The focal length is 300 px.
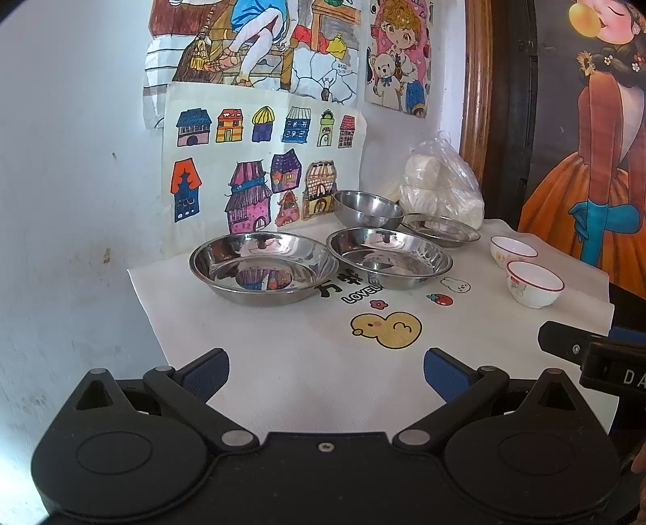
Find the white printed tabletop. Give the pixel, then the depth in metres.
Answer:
(307,364), 0.228 metres

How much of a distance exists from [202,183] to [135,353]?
262mm

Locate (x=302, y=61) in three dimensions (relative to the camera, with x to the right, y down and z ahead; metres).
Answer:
(-0.036, -0.339, 0.382)

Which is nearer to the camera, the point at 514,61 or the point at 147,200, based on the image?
the point at 147,200

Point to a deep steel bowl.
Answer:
(367,208)

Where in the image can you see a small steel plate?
[442,231]

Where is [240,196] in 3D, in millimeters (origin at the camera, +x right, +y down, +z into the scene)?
(-123, -118, 412)

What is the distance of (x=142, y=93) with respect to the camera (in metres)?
0.254

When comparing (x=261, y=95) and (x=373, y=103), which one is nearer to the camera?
(x=261, y=95)

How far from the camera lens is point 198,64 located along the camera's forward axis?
11.19 inches

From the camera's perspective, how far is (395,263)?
393 millimetres

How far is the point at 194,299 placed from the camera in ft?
0.962

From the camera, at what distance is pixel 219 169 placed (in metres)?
0.372

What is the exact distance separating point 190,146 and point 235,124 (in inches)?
2.81

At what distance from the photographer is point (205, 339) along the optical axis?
9.53 inches

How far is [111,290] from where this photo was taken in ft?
1.048

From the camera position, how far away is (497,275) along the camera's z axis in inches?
15.94

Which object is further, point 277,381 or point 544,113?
point 544,113

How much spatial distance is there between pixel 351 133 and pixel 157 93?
35.0 centimetres

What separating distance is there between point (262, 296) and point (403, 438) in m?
0.237
